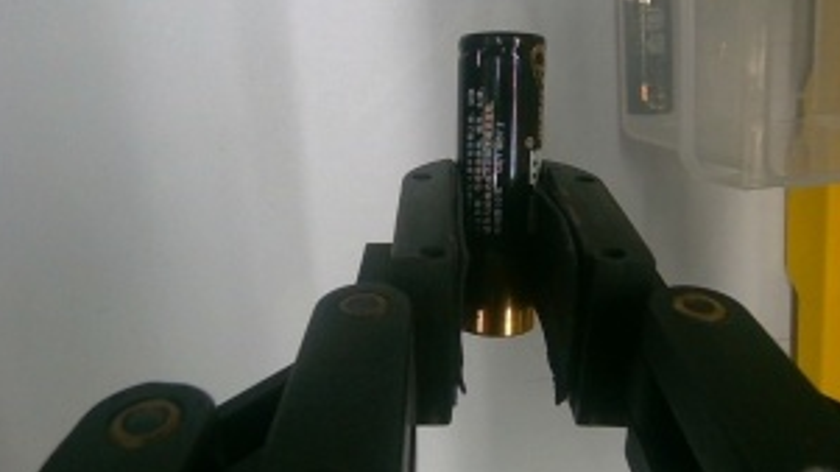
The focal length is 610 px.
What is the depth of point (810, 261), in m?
0.226
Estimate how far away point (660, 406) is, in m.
0.070
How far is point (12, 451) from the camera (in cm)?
21.8
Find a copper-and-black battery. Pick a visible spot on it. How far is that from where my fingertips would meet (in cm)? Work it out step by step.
Where the fingertips would meet: at (496, 233), depth ~ 11.2 cm
Copper-and-black battery: at (500, 57), depth ~ 9.6 cm
Forward = object depth - fingertip depth = 9.6 - 11.2 = -1.6 cm
Right of the fingertips ~ -0.1 cm
Down from the fingertips ~ -2.9 cm
Straight-line distance = sqrt(forward**2 + right**2 + down**2) = sqrt((-1.6)**2 + (-0.1)**2 + (-2.9)**2) = 3.3 cm
